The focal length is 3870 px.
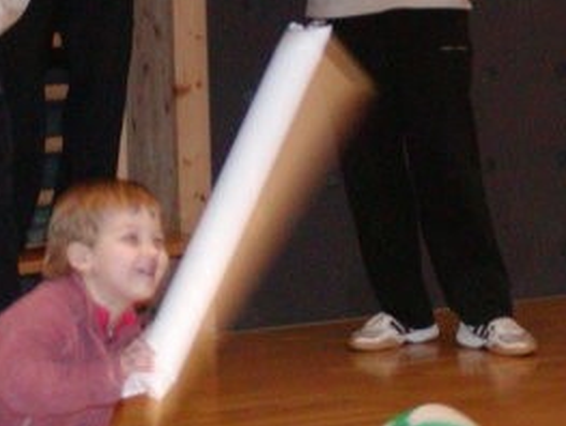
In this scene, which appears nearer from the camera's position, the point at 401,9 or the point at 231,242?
the point at 231,242

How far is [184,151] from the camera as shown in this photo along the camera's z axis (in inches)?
472

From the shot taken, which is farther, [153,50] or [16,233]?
[153,50]

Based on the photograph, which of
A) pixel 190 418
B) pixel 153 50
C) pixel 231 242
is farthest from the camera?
pixel 153 50

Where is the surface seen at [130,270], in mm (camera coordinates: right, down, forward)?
(-223, 83, 5654)

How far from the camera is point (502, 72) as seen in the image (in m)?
12.7

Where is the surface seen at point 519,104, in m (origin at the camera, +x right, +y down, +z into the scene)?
(0.78, -0.36, 12.81)

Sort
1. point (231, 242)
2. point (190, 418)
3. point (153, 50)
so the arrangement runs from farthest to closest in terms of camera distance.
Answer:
point (153, 50) → point (190, 418) → point (231, 242)

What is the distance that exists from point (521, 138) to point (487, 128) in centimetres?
17

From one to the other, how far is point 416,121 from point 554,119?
76.0 inches

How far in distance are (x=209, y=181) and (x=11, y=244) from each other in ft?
6.92

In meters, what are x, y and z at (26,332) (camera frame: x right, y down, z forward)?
(-0.37, 0.17, 5.62)

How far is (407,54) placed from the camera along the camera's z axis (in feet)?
36.1

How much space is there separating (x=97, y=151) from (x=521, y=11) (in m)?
2.64

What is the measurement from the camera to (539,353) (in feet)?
36.5

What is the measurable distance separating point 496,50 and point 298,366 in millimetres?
2035

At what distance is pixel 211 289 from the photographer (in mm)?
4958

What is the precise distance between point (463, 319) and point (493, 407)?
4.65 ft

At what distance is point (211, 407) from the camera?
10.1 meters

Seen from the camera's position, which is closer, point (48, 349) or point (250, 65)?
point (48, 349)

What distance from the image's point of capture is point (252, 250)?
12.2 meters

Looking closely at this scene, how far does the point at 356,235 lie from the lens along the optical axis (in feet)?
40.2

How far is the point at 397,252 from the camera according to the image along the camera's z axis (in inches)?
441
